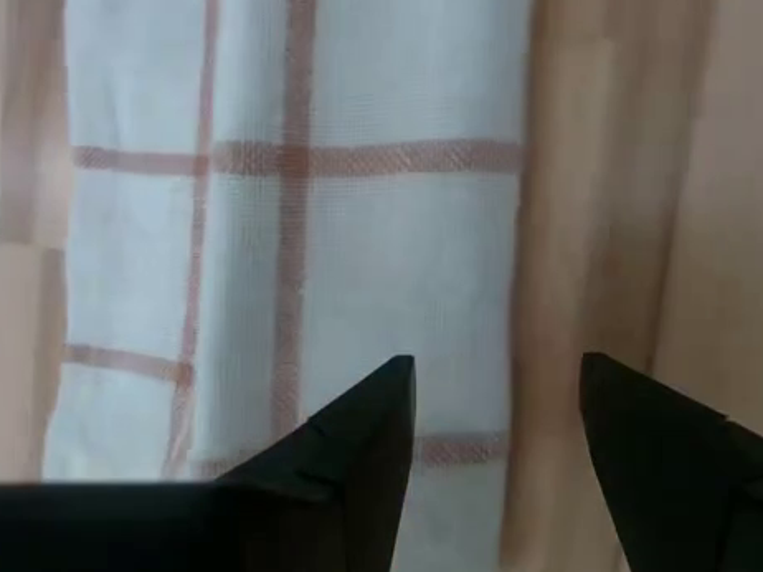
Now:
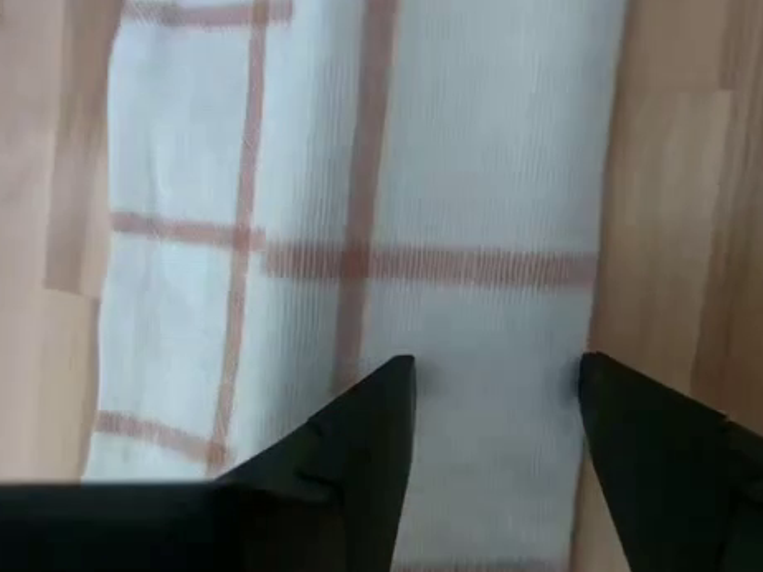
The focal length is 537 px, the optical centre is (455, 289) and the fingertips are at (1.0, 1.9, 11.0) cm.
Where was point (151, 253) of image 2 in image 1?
[115, 186]
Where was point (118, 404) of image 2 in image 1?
[87, 336]
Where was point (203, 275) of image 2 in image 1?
[167, 204]
